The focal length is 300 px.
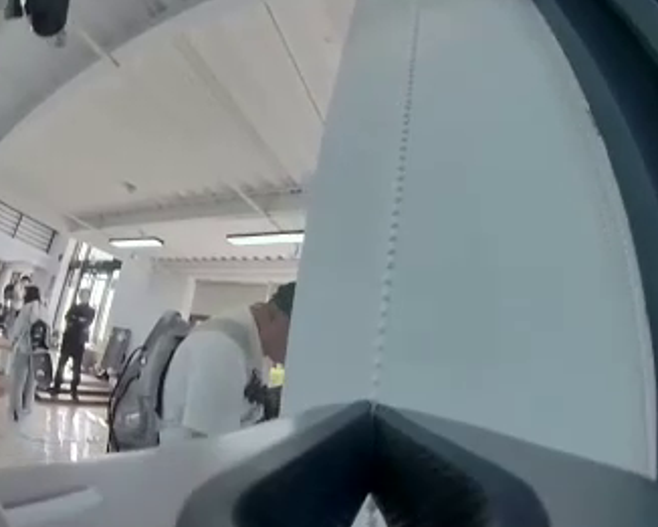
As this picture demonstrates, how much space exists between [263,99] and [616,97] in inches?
87.17

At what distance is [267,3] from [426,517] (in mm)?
1928

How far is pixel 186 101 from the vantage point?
2.07 meters

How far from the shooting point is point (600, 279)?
0.473 feet

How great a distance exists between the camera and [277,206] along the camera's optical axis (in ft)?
10.53

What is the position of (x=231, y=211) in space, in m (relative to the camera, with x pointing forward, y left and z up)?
(3.394, 1.109, 0.587)

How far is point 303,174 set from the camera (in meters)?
2.84

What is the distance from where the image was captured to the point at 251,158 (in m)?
2.68

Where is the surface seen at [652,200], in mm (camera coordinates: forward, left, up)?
(122, -194, 39)

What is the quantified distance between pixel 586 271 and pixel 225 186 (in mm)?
3411

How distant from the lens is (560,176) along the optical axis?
169 millimetres

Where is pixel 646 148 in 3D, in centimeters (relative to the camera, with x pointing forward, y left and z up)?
(12.7, -20.2, 7.6)

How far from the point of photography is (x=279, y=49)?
1589 millimetres

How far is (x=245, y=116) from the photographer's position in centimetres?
217.2

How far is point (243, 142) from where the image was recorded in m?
2.47
